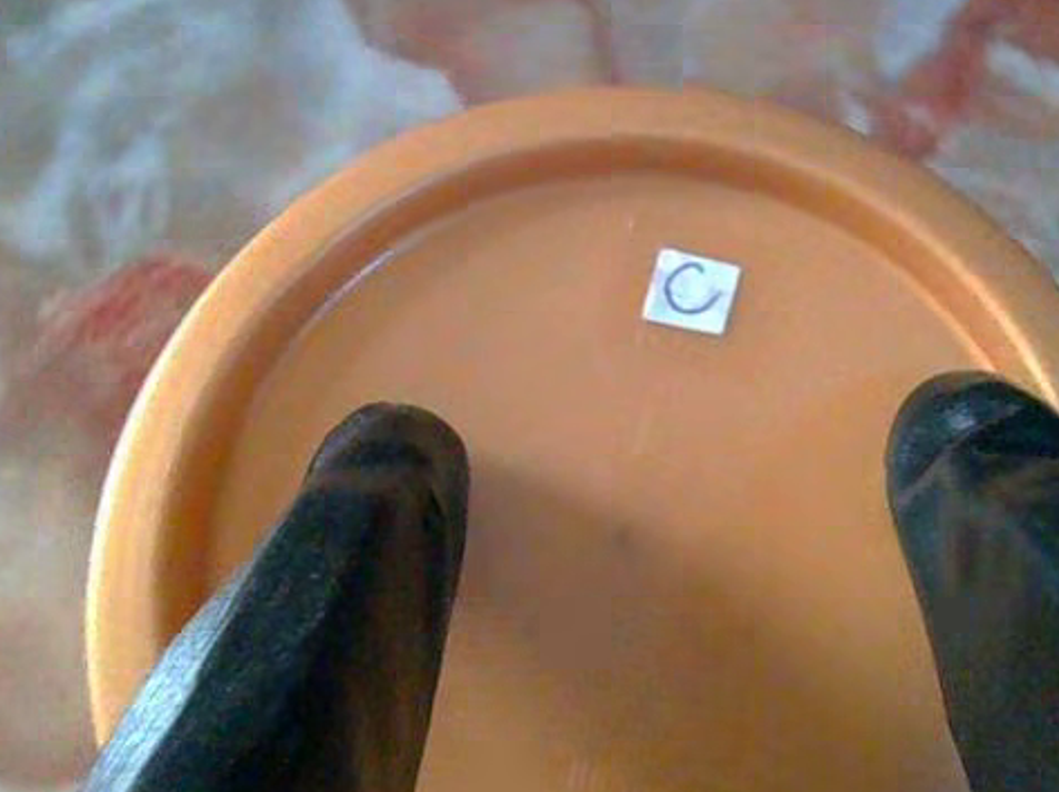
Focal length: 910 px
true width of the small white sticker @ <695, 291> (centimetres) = 1.2
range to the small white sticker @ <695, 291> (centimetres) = 12.4
